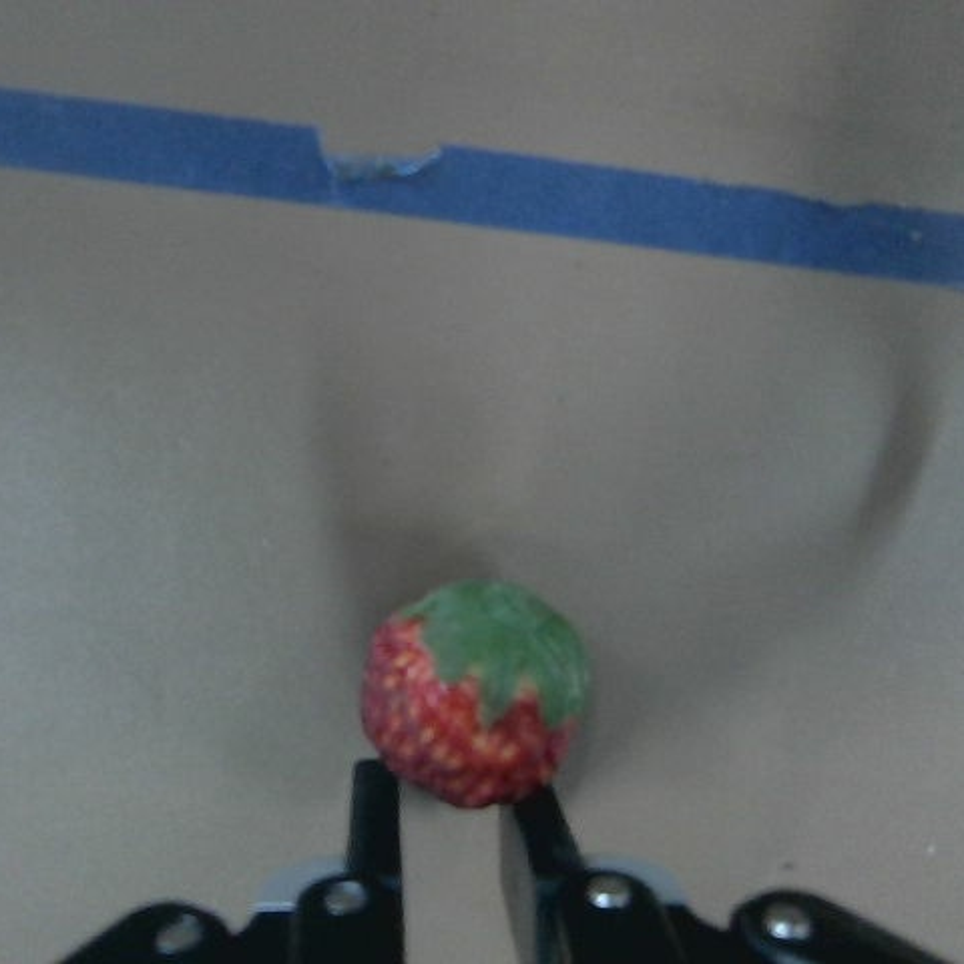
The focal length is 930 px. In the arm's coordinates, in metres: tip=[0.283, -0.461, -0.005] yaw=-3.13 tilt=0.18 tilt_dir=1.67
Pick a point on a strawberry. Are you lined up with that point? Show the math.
Strawberry: pixel (476, 677)
Going straight down, the gripper lands at: (448, 813)
Error right in the image ≈ 0.002 m
Error up in the image ≈ 0.038 m
Image right, in the arm's axes = (cos(yaw), sin(yaw)) = (cos(-3.13), sin(-3.13)) = (-1.000, -0.012)
Image up, in the arm's axes = (-sin(yaw), cos(yaw)) = (0.012, -1.000)
Move = error right × image right + error up × image up = 0.002 × (-1.000, -0.012) + 0.038 × (0.012, -1.000) = (-0.002, -0.038) m
Goal = tip + move = (0.283, -0.461) + (-0.002, -0.038) = (0.281, -0.499) m
Length of the move = √((-0.002)² + (-0.038)²) = 0.038 m
Lined up (within 0.02 m)? 0.038 ≥ 0.02, so no
